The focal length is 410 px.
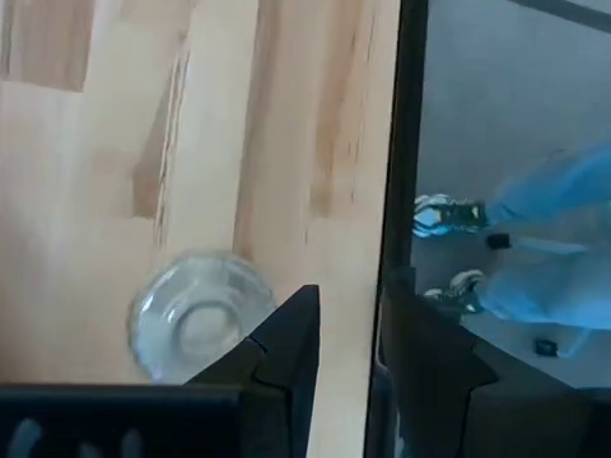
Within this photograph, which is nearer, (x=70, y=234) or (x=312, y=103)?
(x=70, y=234)

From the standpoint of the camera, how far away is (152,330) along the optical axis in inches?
9.06

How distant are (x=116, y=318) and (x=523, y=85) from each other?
1479 millimetres

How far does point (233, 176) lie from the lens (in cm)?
24.5

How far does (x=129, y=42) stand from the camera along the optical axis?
232 millimetres

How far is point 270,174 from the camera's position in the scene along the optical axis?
251 millimetres

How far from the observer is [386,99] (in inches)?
10.77

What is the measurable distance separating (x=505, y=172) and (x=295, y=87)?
4.025ft

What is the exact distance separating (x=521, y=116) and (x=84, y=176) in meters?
1.42

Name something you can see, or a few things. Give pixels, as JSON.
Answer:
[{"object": "clear ribbed vase", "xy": [200, 317]}]

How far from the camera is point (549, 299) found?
844 mm

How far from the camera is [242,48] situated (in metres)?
0.25

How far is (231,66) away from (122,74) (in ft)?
0.20

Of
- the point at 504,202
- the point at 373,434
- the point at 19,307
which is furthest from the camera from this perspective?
the point at 504,202

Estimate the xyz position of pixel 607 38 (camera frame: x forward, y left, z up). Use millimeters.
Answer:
(1465, -1107, 697)

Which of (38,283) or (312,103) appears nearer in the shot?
(38,283)

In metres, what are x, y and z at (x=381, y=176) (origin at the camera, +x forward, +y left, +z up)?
(0.271, -0.050, 0.035)

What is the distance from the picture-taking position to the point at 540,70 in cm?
136.2
